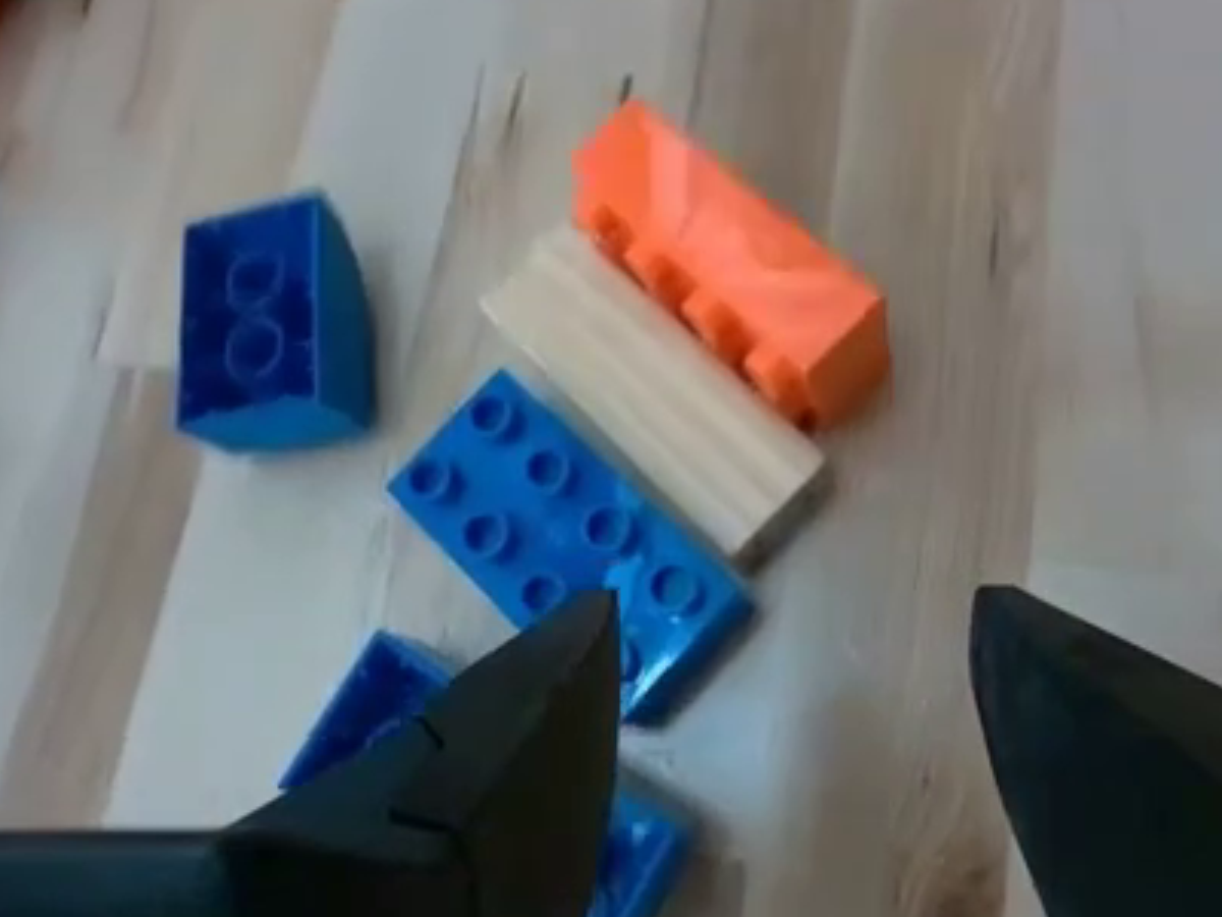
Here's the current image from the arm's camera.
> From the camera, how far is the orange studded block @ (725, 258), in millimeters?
175 millimeters from the camera.
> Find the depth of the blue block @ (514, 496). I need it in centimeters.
The blue block @ (514, 496) sits about 18.3 centimeters away.
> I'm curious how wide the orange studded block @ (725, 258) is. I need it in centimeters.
2.5 centimeters wide.
